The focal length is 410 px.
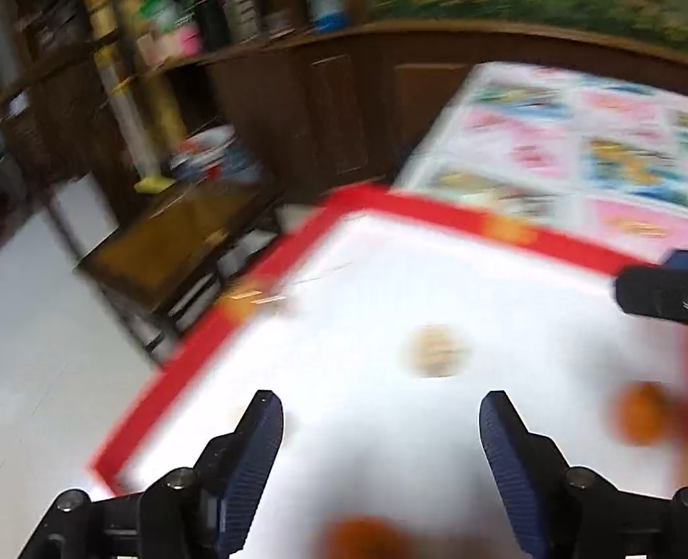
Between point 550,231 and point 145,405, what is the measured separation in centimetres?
26.1

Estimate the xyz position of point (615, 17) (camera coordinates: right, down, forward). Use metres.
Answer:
(0.847, -0.867, 0.895)

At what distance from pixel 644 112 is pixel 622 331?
44.2cm

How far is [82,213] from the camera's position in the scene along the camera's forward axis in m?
2.410

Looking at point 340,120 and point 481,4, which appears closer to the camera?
point 481,4

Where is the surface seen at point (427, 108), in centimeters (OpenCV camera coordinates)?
(29.2, -62.8, 137.5)

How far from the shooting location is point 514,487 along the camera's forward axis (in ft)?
0.259

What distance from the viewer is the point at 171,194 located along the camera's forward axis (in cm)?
106.1

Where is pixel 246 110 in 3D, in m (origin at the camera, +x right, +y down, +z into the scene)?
(-0.404, -0.682, 1.521)

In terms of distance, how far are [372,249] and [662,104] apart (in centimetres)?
53.4

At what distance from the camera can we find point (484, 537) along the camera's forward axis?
0.455 feet

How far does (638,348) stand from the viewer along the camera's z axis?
186 millimetres

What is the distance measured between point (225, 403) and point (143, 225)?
898mm

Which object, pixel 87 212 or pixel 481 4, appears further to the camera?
pixel 87 212

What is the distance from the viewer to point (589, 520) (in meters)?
0.055

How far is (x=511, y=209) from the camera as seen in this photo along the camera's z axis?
31.4cm

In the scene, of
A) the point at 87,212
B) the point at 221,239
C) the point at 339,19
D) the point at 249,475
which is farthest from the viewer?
the point at 87,212

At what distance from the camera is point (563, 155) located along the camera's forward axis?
37.0cm

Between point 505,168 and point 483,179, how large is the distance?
36mm

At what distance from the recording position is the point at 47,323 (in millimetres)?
1597

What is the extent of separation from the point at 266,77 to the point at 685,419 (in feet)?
5.090

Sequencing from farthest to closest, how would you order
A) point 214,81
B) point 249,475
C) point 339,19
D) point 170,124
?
1. point 170,124
2. point 214,81
3. point 339,19
4. point 249,475

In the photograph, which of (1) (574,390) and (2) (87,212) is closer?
(1) (574,390)
